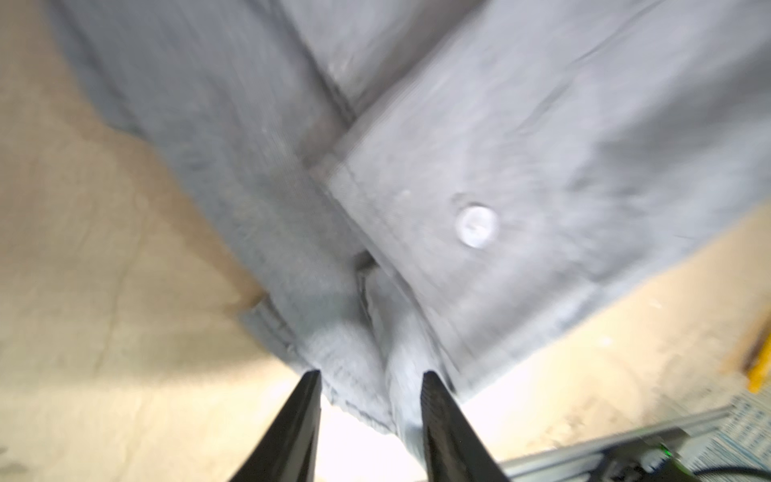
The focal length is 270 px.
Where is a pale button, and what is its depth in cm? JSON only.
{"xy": [475, 223], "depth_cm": 10.2}
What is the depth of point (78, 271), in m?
0.074
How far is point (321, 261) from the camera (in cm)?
9.8
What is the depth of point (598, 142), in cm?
10.5
